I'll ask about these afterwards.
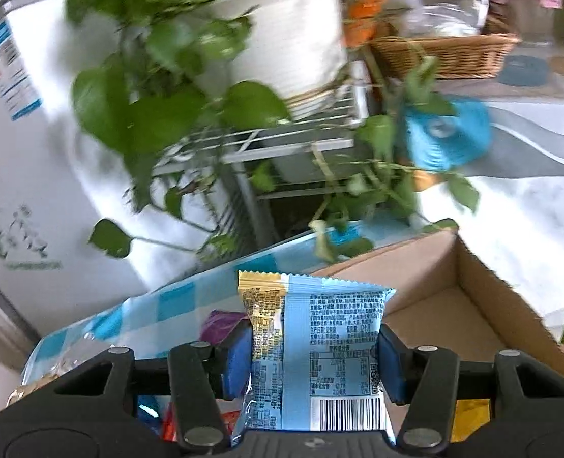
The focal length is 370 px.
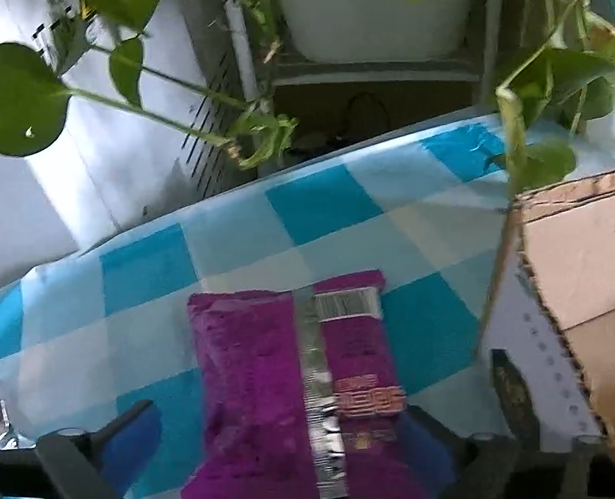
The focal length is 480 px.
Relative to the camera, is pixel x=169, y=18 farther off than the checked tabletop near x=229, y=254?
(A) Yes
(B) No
A
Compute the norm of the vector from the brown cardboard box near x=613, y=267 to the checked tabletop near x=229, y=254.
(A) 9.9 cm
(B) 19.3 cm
B
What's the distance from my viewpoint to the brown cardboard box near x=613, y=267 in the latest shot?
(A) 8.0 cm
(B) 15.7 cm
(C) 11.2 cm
B
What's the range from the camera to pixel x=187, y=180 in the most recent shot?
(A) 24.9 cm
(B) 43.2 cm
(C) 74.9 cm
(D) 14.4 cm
B
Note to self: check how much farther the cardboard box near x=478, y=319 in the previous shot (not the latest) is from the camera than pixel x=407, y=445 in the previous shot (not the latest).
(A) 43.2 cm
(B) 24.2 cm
B
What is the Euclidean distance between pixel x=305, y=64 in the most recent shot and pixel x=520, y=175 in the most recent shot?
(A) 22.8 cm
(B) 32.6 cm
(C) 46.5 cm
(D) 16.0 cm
B
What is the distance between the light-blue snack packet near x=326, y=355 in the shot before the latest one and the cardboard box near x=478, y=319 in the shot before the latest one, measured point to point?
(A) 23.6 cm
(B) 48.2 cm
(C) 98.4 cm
A
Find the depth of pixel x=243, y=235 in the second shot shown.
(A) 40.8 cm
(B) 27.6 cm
B
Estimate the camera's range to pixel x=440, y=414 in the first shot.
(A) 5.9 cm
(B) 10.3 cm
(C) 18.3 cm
A
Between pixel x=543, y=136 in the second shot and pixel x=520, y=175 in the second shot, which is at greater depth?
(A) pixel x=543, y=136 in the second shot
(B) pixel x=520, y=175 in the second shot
A
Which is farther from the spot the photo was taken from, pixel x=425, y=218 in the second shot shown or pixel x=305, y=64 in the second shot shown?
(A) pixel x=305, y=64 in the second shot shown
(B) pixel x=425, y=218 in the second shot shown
A
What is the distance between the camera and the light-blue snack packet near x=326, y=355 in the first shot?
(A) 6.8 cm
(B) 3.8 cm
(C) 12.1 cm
C
